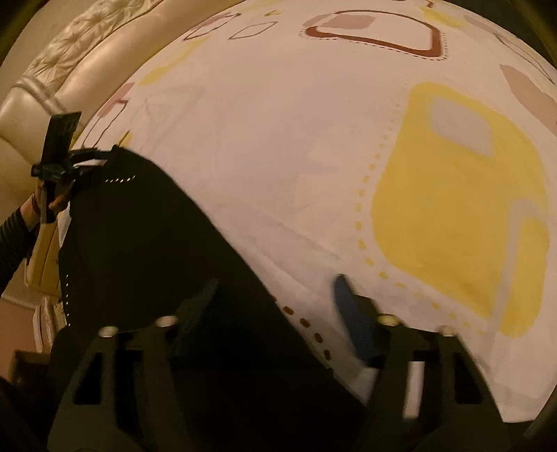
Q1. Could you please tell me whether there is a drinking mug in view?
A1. No, there isn't.

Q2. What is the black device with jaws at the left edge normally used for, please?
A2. It is normally used for gripping and picking up objects.

Q3. Which of these two is further from the camera: the point at (156, 250), the surface at (345, 342)?
A3. The point at (156, 250).

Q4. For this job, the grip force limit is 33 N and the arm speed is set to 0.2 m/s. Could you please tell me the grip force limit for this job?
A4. The grip force limit is 33 N.

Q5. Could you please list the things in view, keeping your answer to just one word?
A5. Fabric

